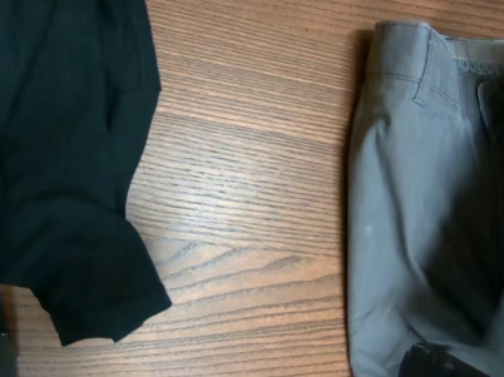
1. Sideways distance, fingertips to the waistband in cm? Answer in a sentence.
The side offset from the fingertips to the waistband works out to 16.2 cm right.
2. Estimate the distance from the camera to the waistband. (in cm) Answer in a sentence.
The z-distance from the camera to the waistband is 30.5 cm.
